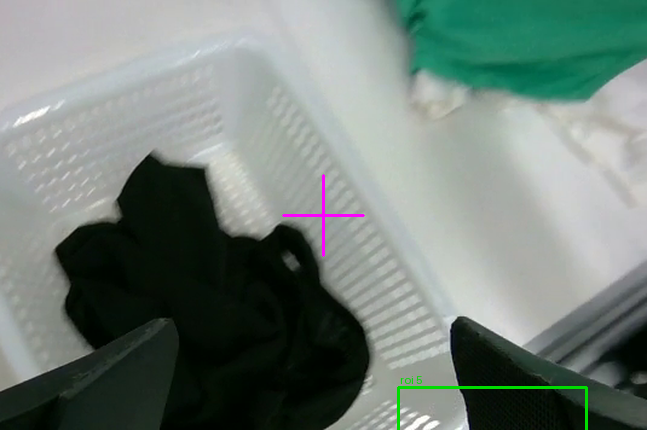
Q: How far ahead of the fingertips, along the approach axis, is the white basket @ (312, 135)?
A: 23.3 cm
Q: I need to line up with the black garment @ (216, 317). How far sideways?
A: Left: 6.2 cm
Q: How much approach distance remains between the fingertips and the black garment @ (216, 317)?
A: 9.6 cm
